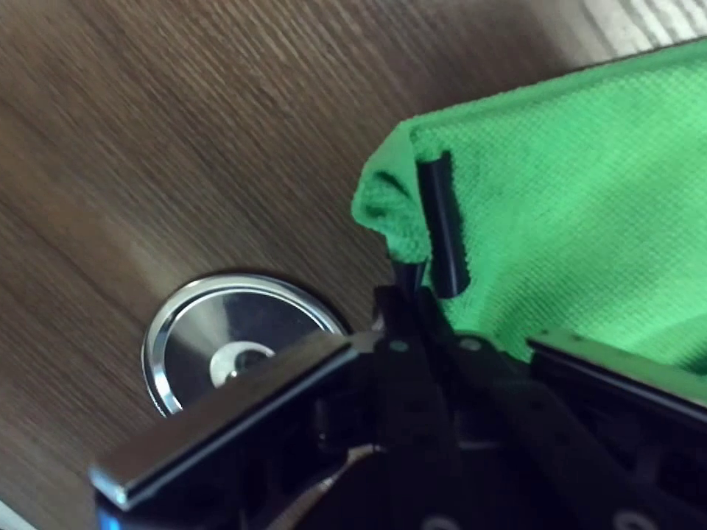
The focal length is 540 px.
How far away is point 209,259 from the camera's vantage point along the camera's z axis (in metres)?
0.22

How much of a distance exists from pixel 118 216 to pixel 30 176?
0.04m

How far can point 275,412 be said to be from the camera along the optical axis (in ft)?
0.33

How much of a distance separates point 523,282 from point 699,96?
0.245 feet

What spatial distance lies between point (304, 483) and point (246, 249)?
0.12m

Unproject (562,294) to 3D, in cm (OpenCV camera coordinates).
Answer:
(7.2, 1.0, 19.3)

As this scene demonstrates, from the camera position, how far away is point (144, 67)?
0.19 meters

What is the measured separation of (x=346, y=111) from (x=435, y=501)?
0.481 feet

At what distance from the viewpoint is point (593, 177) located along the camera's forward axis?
0.18 meters

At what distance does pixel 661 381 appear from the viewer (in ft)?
0.38

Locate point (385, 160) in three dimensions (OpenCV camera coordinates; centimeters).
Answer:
(1.0, -3.2, 16.5)

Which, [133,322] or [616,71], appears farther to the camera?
[133,322]

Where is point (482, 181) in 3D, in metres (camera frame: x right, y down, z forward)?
(0.042, -0.027, 0.179)

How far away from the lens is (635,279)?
18.6cm

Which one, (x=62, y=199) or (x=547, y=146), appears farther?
(x=62, y=199)

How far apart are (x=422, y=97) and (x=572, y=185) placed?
57mm

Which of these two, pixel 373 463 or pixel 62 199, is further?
pixel 62 199

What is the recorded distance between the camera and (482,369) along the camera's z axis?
0.12 m

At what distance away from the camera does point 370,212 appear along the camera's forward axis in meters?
0.17

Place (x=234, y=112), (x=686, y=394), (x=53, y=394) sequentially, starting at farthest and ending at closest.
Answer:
(x=53, y=394), (x=234, y=112), (x=686, y=394)

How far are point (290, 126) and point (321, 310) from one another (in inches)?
2.85

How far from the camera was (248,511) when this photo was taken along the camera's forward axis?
0.298 feet

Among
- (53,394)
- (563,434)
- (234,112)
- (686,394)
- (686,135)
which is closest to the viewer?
(563,434)
